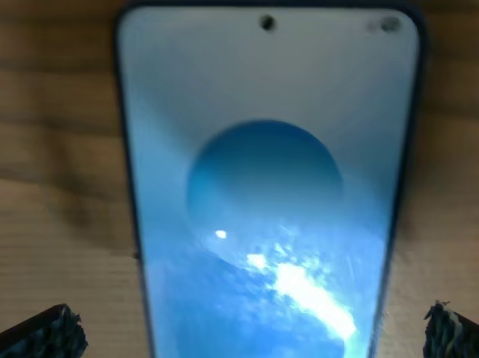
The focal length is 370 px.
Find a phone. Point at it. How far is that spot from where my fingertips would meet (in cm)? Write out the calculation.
Where the fingertips would meet: at (253, 331), depth ≈ 9.5 cm
Phone: at (270, 90), depth ≈ 9.9 cm
Ahead = object depth − fingertip depth = 9.9 − 9.5 = 0.4 cm
Right of the fingertips ≈ 0.4 cm
Down from the fingertips ≈ -6.4 cm
Straight-line distance = √(ahead² + right² + down²) = √(0.4² + 0.4² + (-6.4)²) = 6.4 cm
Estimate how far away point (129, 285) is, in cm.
12.3
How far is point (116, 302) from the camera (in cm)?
12.6
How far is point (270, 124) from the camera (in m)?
0.100
